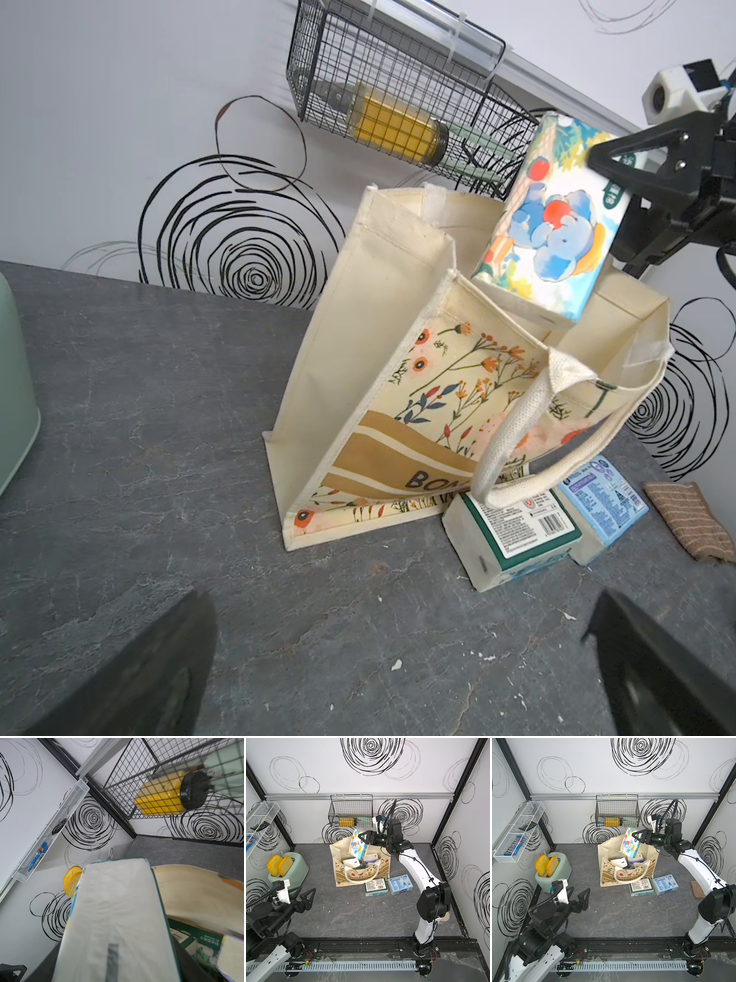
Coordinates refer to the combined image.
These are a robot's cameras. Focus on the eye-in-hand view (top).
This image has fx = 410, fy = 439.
Along the gripper's axis, how far is the cream handle at (513, 439) ahead of the jaws in cm? Roughly is fine. Just the number.
20

Which way to the cream handle at (513, 439) from the tool tip, left or right?
right

